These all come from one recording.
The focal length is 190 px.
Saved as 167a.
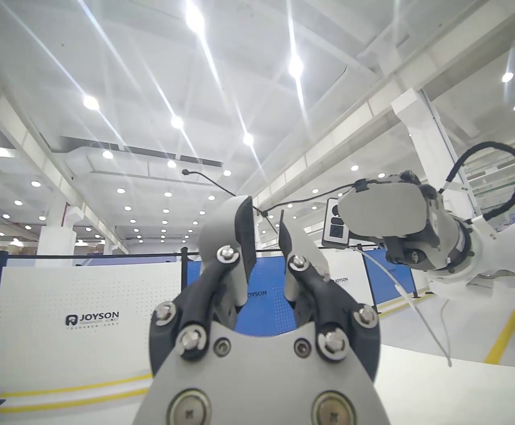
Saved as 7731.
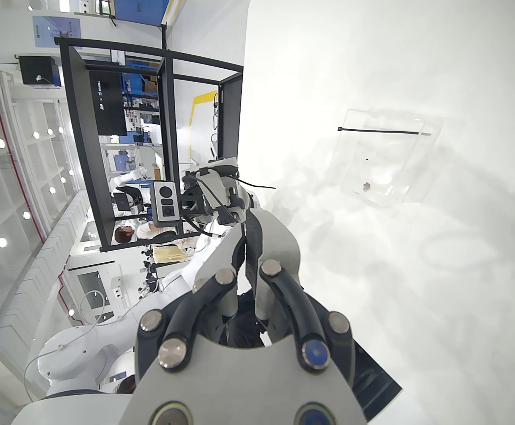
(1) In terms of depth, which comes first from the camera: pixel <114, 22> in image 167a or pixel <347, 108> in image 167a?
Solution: pixel <114, 22> in image 167a
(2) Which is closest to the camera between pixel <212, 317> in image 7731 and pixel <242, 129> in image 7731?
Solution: pixel <212, 317> in image 7731
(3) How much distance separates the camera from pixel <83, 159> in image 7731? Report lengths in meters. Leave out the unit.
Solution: 0.69
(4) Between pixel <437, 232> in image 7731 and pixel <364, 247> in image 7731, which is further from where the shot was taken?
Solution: pixel <364, 247> in image 7731
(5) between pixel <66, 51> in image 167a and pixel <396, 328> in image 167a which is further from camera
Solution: pixel <66, 51> in image 167a
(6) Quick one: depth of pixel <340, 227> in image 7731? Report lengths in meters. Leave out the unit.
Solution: 0.32
